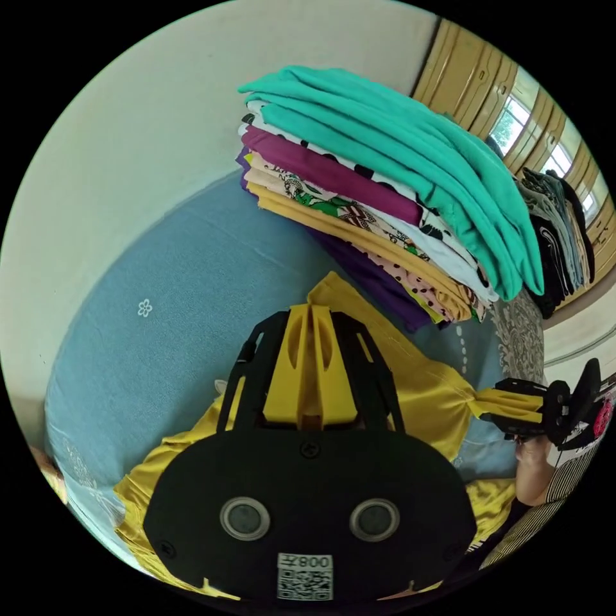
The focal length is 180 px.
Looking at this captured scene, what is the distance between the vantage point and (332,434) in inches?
2.01

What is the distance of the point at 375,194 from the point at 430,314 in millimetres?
159

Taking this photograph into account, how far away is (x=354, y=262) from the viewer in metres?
0.233

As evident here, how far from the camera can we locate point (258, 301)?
207mm

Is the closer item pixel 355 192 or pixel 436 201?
pixel 436 201

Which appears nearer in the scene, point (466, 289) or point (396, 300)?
point (466, 289)

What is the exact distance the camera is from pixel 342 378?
7.6cm

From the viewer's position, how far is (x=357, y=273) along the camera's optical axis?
0.236m

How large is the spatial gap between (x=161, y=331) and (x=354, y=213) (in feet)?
0.851

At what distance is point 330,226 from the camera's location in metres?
0.201

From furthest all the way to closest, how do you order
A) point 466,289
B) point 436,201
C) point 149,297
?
point 149,297 → point 466,289 → point 436,201

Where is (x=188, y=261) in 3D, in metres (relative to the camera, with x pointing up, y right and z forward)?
(0.070, -0.163, 0.203)

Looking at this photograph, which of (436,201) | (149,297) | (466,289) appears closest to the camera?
(436,201)

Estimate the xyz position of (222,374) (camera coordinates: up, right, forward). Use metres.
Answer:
(-0.066, -0.097, 0.179)

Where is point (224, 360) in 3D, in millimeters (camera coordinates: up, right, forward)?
(-51, -96, 183)

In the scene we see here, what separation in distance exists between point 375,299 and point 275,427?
0.212 metres

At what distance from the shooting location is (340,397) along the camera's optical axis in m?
0.068

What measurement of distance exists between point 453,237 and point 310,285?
0.555 feet

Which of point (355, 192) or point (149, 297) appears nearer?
point (355, 192)

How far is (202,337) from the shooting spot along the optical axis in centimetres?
18.5

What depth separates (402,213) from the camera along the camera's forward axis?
0.145m

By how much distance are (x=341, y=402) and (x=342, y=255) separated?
0.208m

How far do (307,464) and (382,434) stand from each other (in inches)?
1.05
